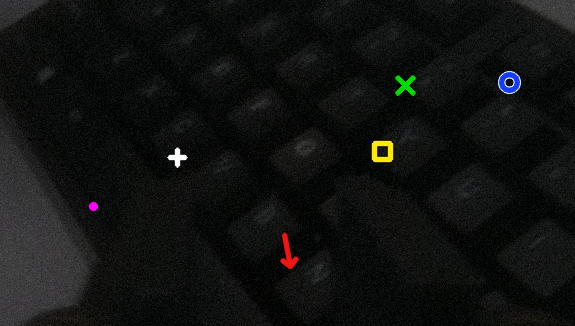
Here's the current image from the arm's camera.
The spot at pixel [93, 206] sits 6.3 inches from the camera.
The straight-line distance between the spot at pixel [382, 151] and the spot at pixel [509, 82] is 1.5 inches.
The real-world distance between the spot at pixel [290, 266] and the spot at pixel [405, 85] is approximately 2.2 inches.
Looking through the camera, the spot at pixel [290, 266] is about 5.5 inches away.
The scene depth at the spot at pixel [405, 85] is 6.4 inches.
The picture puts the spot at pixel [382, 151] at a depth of 5.9 inches.
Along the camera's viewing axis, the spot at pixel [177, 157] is 6.3 inches out.
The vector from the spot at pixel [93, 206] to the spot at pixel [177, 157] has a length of 1.0 inches.
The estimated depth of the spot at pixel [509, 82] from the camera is 6.3 inches.
